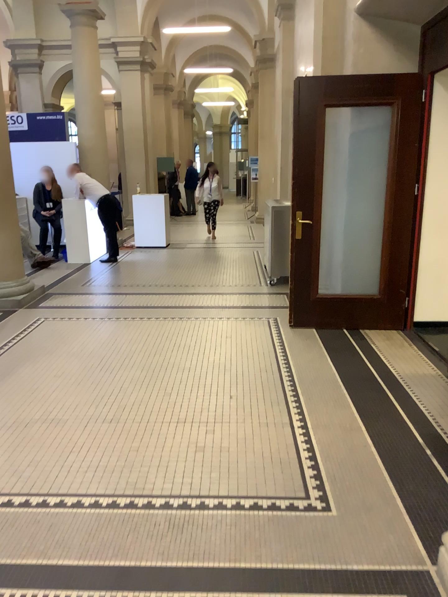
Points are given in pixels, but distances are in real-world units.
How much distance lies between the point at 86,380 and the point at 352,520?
207 centimetres

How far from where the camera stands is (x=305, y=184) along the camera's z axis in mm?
4273

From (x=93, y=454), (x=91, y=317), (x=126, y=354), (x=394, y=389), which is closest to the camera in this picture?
(x=93, y=454)

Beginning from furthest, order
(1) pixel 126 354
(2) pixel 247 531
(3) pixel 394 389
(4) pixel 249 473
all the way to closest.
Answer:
(1) pixel 126 354
(3) pixel 394 389
(4) pixel 249 473
(2) pixel 247 531

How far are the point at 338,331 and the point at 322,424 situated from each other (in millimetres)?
1703

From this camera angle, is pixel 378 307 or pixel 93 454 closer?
pixel 93 454

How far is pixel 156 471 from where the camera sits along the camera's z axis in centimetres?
244

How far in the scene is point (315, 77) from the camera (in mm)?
4285

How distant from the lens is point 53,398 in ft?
10.5

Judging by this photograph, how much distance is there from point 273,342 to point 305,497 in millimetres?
2024

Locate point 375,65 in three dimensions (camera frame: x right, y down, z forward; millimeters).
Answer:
(1303, -1935, 4227)

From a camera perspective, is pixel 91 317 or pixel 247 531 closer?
pixel 247 531

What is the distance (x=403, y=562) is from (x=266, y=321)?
2.99 meters

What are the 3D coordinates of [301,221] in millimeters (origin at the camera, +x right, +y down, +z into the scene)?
(689, -622, 4375)

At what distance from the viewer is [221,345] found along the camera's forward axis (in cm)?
416

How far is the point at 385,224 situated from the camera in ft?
14.7

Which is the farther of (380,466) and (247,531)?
(380,466)

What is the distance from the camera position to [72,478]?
7.86ft

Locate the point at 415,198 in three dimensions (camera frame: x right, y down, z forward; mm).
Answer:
(1638, -799, 4219)

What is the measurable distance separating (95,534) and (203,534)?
1.44 feet

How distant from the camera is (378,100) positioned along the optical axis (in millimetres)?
4184

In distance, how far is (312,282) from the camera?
4504mm

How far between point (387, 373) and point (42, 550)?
8.22 feet
